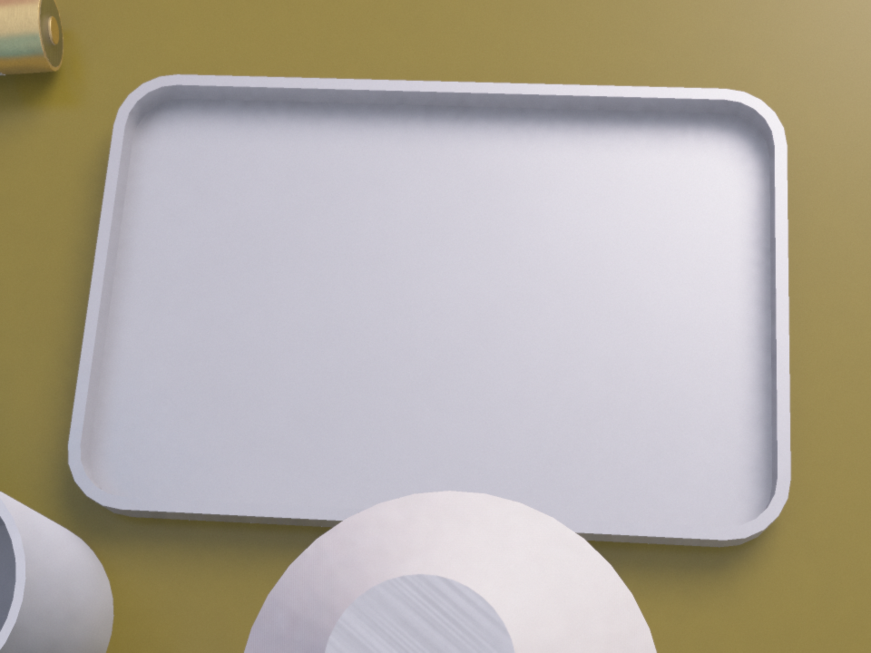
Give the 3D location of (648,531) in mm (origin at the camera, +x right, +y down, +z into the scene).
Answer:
(76, 73, 521)

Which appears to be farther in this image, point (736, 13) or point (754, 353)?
point (736, 13)

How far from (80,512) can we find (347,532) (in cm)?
28.0

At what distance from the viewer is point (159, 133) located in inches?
23.49

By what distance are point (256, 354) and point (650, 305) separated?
0.154 meters

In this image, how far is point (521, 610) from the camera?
25.8 cm

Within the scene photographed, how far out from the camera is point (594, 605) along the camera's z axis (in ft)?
0.929

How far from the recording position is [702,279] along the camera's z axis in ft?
1.844

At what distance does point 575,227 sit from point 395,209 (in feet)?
0.237

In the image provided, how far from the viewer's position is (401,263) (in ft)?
1.878

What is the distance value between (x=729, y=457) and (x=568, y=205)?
0.385ft

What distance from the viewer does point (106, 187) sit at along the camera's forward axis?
22.72 inches

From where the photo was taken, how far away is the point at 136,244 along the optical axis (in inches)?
22.92

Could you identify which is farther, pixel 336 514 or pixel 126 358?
pixel 126 358

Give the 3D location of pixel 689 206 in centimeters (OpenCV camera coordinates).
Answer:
(10.0, -4.7, 57.2)

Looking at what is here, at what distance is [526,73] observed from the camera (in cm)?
59.8
